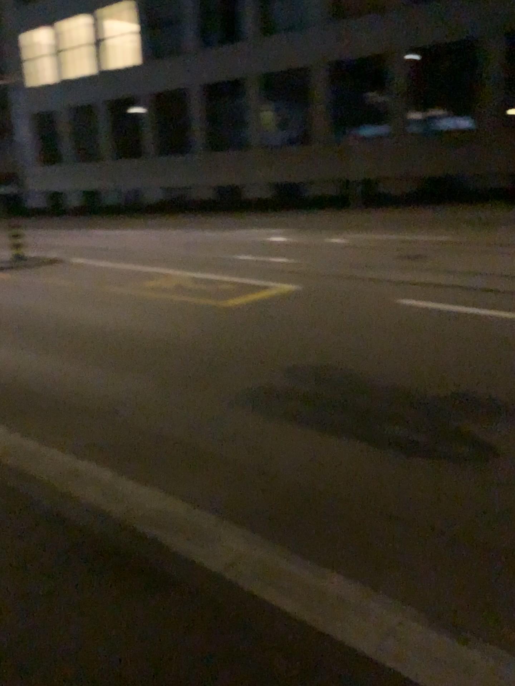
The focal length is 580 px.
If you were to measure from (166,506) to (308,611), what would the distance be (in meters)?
1.01

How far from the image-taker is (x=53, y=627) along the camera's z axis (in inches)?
82.6

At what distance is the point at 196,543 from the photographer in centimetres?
259

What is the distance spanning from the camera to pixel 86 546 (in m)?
2.59

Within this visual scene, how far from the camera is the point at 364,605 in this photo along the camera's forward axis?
2.20 metres

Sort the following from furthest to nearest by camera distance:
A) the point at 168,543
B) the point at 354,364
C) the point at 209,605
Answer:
the point at 354,364, the point at 168,543, the point at 209,605

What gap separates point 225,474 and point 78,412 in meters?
1.51

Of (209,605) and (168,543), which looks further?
(168,543)

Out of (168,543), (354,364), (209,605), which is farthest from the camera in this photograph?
(354,364)

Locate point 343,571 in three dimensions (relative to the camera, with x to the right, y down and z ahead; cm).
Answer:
(38, 103, 252)

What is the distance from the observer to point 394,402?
4.08 metres

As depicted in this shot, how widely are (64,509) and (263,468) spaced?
114 cm

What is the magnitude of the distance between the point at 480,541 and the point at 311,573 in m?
0.89

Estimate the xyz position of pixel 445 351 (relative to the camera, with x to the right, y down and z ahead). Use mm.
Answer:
(1571, 130, 4793)

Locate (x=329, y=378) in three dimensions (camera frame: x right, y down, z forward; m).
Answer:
(0.58, 0.34, 4.57)

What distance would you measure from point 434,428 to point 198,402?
5.90 feet

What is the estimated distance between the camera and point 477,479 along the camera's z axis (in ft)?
10.5

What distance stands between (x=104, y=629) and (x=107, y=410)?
246cm

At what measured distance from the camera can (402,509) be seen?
2.90 m

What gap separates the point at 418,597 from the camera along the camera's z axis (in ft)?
7.57

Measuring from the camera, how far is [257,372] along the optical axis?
4801 millimetres
